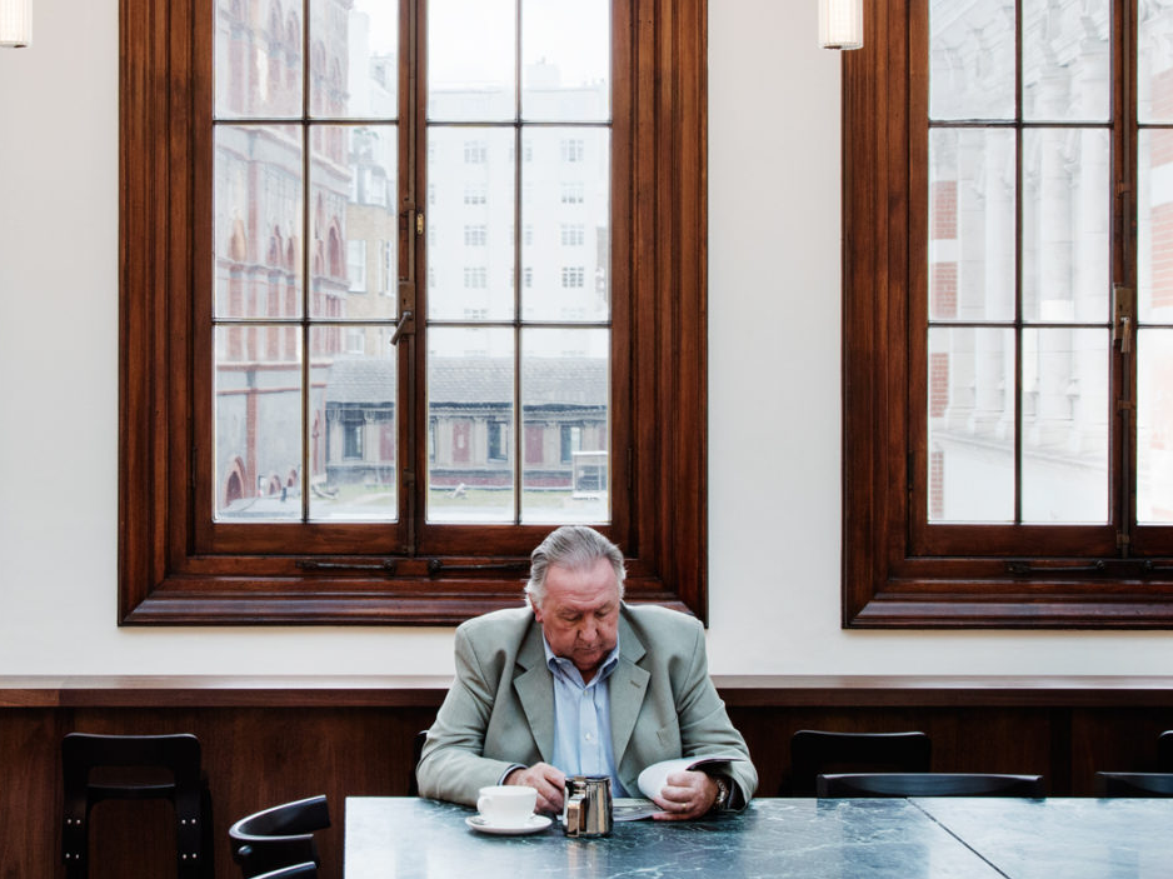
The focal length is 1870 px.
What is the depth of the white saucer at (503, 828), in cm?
377.1
